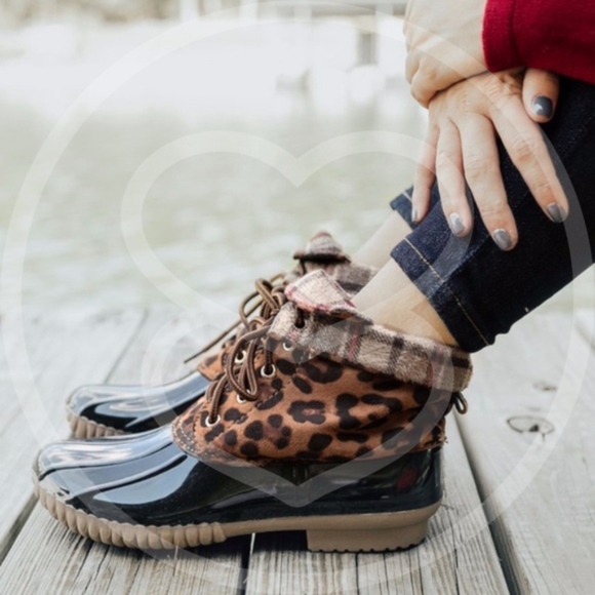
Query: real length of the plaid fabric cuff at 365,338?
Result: around 5.4 in
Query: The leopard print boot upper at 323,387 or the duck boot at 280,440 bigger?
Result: the duck boot
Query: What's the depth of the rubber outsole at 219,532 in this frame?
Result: around 35.8 in
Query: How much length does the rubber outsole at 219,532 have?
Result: around 11.0 in
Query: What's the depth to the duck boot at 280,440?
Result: around 34.7 in
